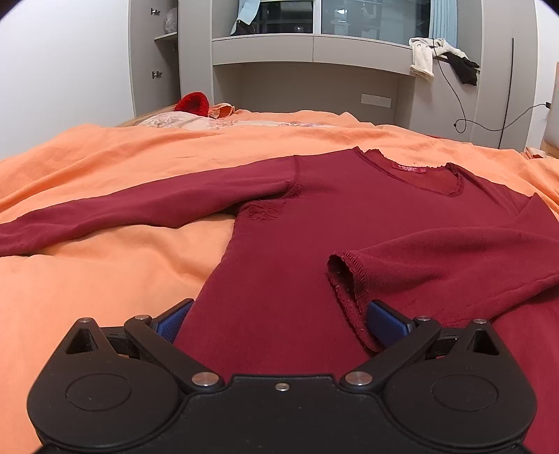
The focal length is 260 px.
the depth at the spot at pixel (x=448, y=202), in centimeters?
29.7
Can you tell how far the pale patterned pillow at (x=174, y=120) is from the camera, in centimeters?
79.5
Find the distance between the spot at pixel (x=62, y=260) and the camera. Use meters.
0.172
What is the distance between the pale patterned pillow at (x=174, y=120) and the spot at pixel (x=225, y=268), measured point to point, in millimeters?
853
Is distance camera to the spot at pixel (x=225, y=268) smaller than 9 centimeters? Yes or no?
No.
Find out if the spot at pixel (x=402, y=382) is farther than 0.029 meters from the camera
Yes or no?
Yes.
